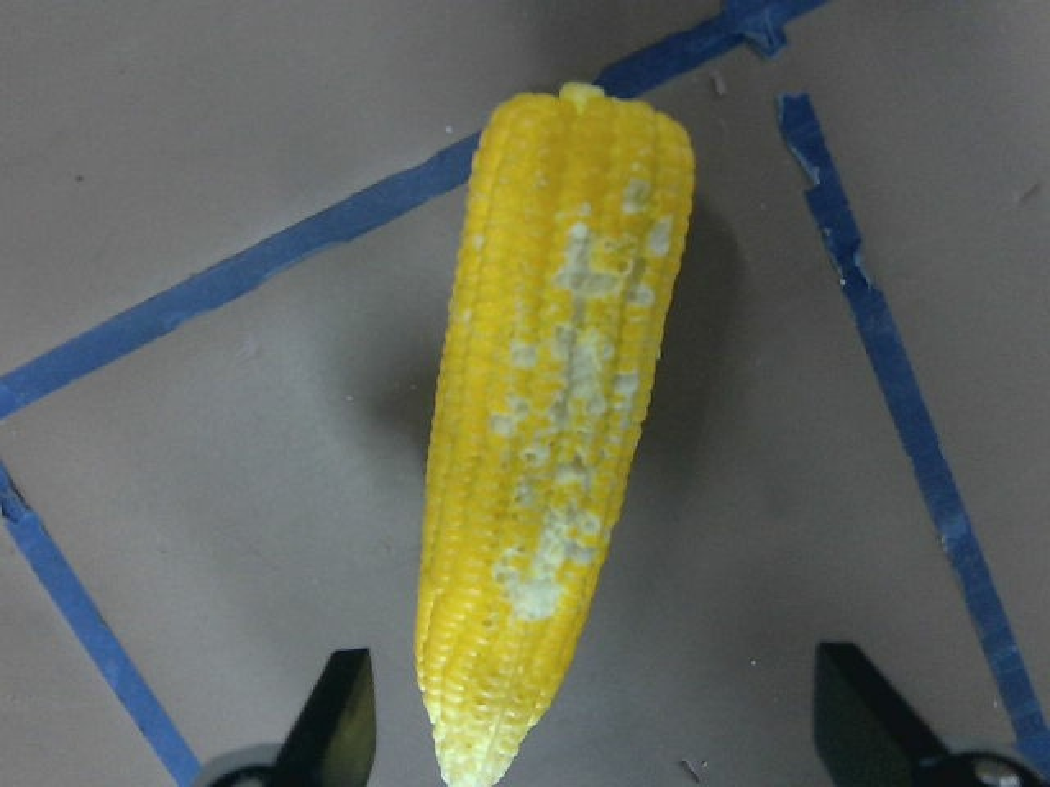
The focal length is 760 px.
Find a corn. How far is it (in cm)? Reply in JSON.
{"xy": [581, 181], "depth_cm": 15.6}
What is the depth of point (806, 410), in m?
0.215
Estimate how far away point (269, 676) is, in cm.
22.7
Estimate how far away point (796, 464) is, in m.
0.218
